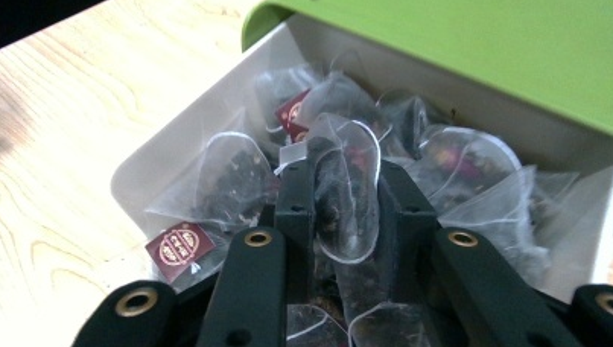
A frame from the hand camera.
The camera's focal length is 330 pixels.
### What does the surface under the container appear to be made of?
It appears to be made of light-coloured wood or a wood-grain material.

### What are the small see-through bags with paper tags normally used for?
Brewing tea

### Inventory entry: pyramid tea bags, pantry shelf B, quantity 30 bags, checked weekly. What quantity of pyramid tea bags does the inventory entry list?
30 bags

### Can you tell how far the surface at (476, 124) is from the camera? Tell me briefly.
15.8 cm or so.

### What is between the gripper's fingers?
A clear mesh tea bag

